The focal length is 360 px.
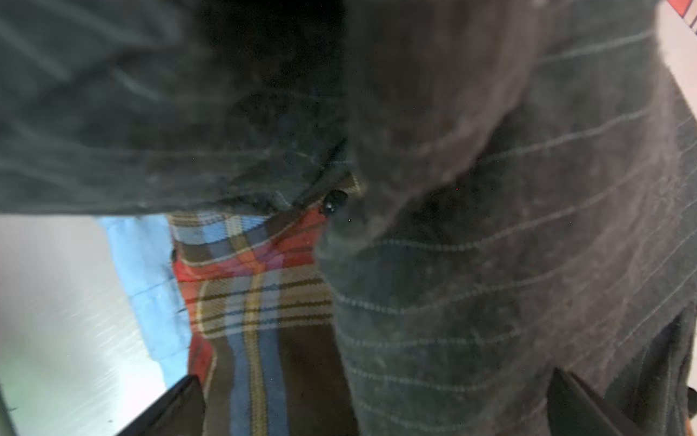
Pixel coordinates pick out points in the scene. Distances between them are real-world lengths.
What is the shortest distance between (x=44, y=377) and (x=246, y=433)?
0.523ft

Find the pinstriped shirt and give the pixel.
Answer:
(499, 256)

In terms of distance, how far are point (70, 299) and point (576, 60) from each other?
280 millimetres

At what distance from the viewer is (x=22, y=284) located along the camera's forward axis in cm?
23.7

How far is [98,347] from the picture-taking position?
0.769 feet

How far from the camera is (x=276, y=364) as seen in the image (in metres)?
0.145

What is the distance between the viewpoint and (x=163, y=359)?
0.609 ft

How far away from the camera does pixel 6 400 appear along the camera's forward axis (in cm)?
22.7

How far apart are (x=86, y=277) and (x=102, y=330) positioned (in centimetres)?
3.2

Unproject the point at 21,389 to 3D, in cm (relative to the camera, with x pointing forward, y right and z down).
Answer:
(22.9, -17.9, 8.7)

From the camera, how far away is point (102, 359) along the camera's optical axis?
0.234 m

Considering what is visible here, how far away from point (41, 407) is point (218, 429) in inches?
5.85

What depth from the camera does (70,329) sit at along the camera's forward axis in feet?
0.770

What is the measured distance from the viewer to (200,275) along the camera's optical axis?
14.8cm

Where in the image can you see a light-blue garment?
(144, 267)

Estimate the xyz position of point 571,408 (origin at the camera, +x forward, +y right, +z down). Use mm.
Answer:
(84, 53, 41)

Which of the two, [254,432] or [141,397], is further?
[141,397]

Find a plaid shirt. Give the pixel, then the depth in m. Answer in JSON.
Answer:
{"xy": [262, 340], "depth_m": 0.146}
